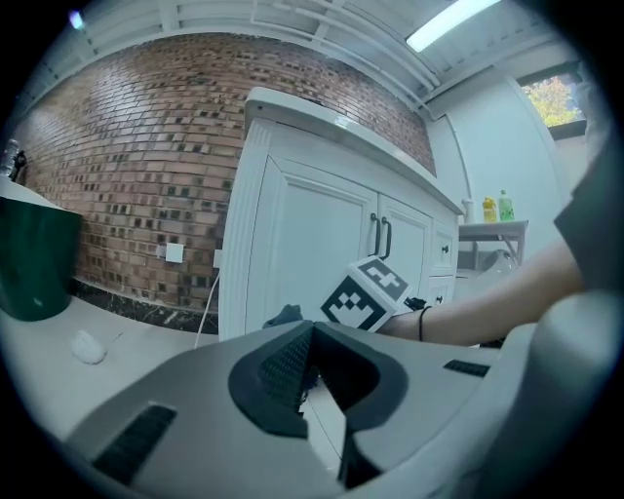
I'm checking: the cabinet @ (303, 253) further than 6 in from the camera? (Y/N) Y
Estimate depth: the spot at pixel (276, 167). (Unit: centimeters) Its depth is about 28 cm.
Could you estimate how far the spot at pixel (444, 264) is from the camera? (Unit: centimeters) Maybe 53 cm.
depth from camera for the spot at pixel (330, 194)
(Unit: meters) Estimated at 0.32 m.
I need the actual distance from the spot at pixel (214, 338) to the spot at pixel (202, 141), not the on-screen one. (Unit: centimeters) Roughly 106 cm in a straight line.
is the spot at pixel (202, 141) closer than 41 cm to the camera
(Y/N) N
